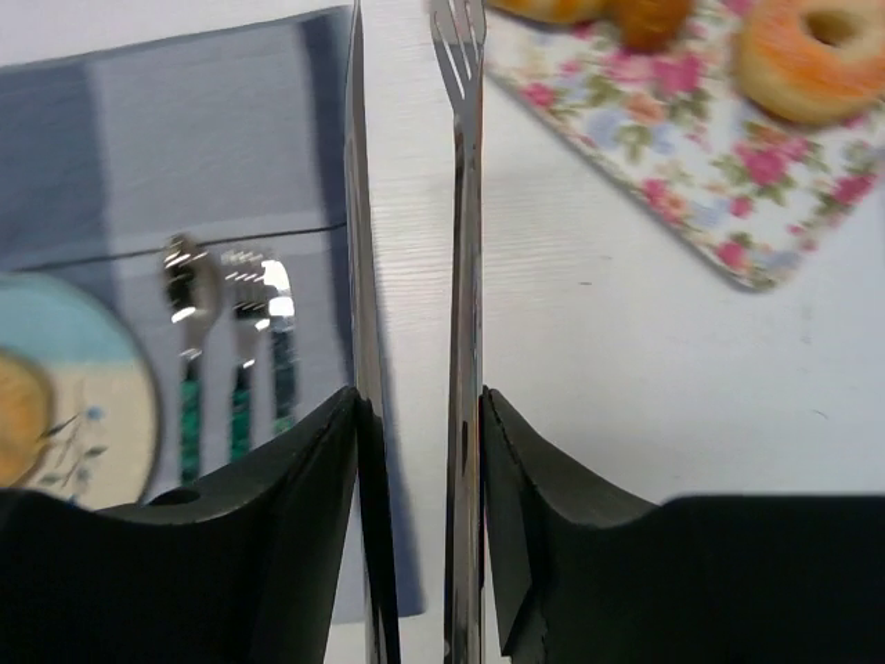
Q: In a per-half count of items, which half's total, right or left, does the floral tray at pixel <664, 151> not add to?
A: left
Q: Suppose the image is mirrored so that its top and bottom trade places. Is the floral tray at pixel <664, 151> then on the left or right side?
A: right
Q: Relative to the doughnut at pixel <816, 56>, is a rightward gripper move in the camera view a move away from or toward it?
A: toward
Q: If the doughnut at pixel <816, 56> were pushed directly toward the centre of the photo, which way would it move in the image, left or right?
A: left
